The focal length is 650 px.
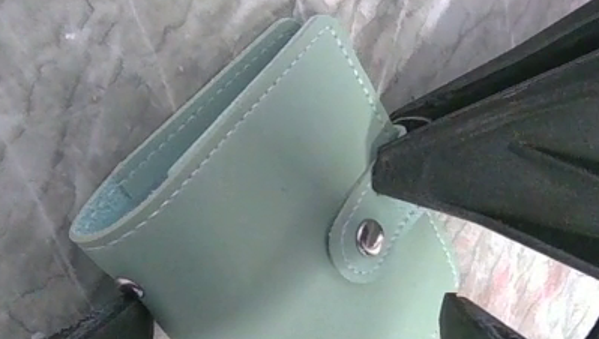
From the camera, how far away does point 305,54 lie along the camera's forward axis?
0.148m

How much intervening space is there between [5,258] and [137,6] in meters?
0.059

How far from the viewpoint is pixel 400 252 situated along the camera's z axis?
176mm

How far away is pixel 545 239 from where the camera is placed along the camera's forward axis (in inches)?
6.19

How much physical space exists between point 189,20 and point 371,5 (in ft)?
0.174

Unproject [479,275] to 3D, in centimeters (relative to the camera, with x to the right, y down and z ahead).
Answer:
(6.4, 3.8, 22.7)

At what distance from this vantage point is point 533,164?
15.2 cm

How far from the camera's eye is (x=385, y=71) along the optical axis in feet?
0.600

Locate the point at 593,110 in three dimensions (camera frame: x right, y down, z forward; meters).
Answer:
(0.064, -0.013, 0.141)

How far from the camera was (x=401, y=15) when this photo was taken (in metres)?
0.182

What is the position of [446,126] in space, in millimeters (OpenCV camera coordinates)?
(35, -10, 155)

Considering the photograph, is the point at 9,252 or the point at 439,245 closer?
the point at 9,252

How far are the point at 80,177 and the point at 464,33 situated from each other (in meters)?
0.121

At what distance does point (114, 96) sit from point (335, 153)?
5.2 centimetres

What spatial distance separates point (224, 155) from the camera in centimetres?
13.8

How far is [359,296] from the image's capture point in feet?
0.553

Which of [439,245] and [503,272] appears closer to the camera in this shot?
[439,245]

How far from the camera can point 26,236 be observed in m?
0.134

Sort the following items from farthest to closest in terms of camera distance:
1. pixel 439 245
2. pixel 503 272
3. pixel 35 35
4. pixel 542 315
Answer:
pixel 542 315 → pixel 503 272 → pixel 439 245 → pixel 35 35

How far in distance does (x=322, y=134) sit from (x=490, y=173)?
4.2cm

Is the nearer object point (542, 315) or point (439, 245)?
point (439, 245)

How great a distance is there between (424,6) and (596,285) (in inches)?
6.51

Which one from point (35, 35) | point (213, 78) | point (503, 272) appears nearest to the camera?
point (35, 35)
